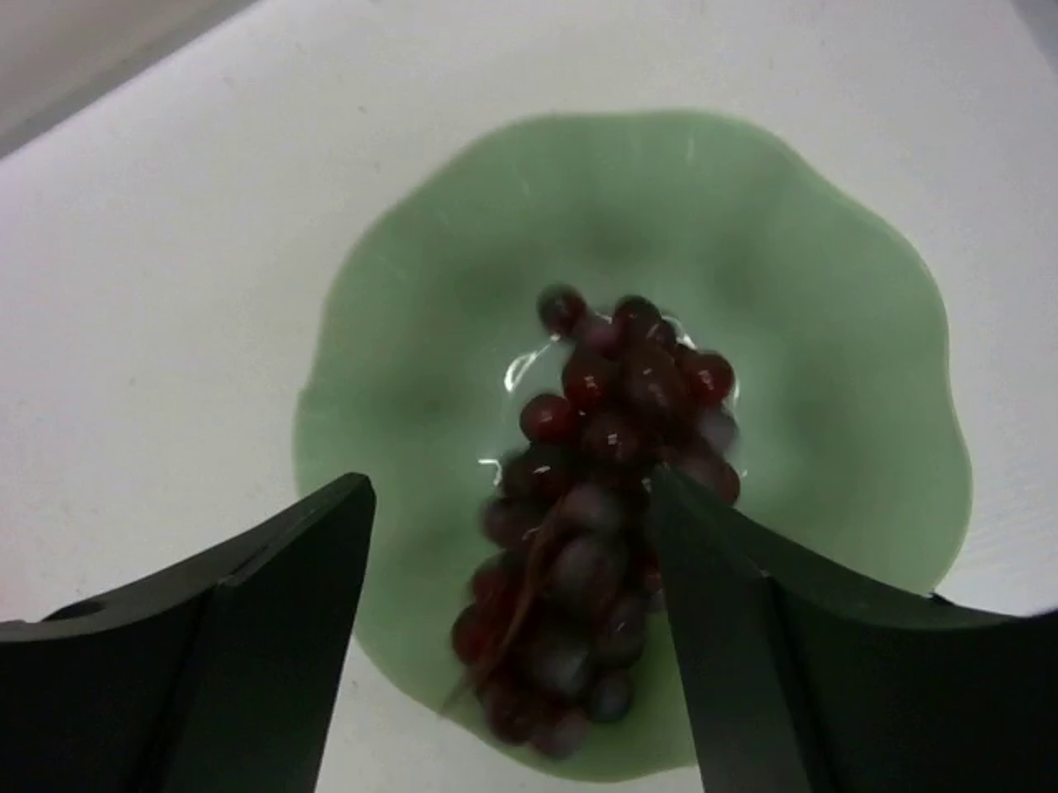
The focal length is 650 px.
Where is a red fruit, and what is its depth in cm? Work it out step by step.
Position in the image: (549, 420)
Edge pixels: (521, 416), (579, 420)
Apparent size = sqrt((579 - 521)^2 + (420 - 416)^2) = 58 px
Real size: about 2.0 cm
Depth = focal length * real size / apparent size = 650 * 2.0 / 58 = 22.4 cm
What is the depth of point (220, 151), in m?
0.342
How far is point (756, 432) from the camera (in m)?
0.255
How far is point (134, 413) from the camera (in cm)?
34.2
